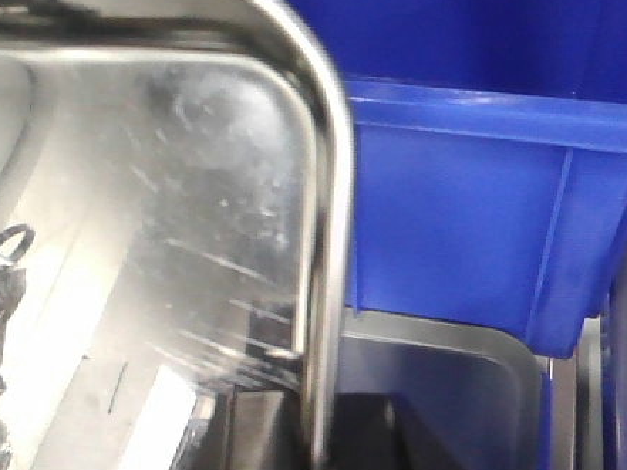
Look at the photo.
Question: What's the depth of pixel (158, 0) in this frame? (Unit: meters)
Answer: I'd say 0.132 m.

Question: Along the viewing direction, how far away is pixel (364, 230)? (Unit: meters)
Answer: Its depth is about 0.373 m.

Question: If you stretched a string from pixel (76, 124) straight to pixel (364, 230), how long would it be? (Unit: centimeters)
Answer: I get 23.6 cm.

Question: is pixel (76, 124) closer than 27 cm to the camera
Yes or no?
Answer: yes

